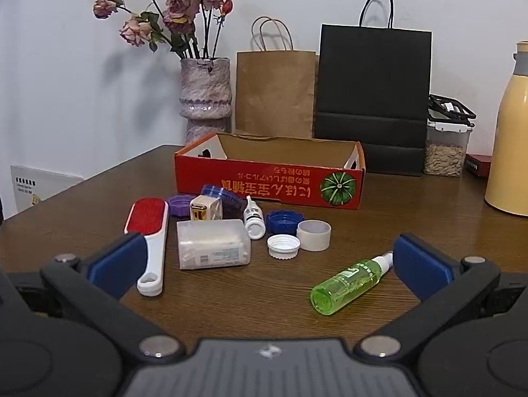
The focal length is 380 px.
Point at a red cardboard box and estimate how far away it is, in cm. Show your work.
Pixel: (289, 170)
Edges: (175, 164), (363, 176)
Size in the image = √((363 - 175)² + (176 - 164)²) = 188 px
Physical size ≈ 32.0 cm
Distance from the camera = focal length × physical size / size in the image = 380 × 32.0 / 188 = 64.7 cm
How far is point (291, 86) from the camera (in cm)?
87.7
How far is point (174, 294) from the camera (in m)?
0.363
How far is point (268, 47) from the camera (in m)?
0.937
